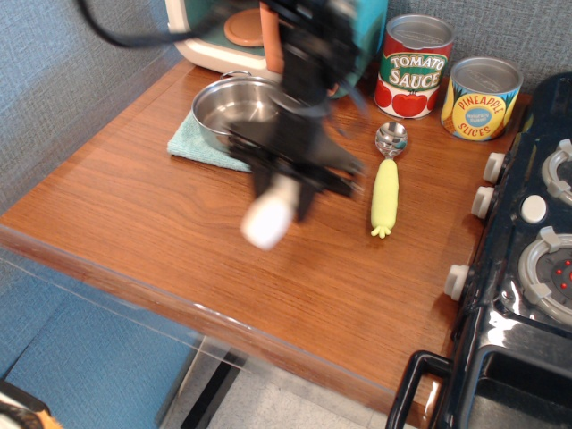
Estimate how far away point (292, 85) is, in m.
0.337
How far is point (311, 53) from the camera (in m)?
0.320
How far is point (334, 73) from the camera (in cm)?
31.6
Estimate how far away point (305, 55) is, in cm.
31.8
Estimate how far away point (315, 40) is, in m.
0.329
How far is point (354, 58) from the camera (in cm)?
32.3
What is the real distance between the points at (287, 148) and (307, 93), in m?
0.051
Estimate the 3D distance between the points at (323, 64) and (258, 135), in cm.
8.8
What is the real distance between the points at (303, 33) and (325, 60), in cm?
3.7
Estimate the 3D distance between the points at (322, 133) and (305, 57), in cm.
7.4
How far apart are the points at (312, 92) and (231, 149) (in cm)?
9.6
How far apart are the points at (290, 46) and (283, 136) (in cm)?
6.5
